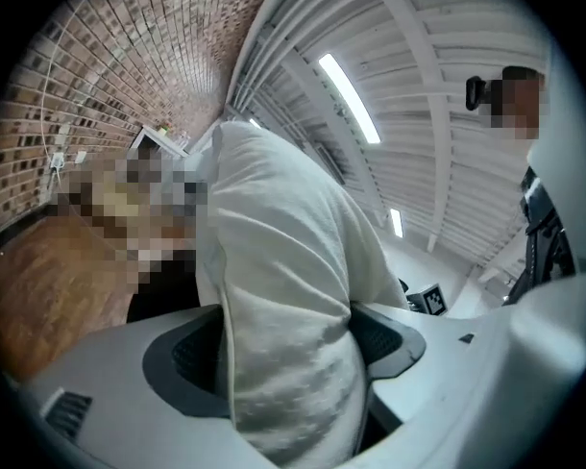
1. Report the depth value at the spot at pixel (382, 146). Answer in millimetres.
about 2087mm
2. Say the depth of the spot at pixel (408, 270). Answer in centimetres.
about 339.7cm
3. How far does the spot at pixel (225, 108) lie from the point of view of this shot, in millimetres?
about 3136mm
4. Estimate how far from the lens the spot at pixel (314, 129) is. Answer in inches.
about 113.9in
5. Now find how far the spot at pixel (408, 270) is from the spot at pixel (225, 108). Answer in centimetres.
about 701.2cm
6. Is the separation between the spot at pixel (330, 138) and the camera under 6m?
yep
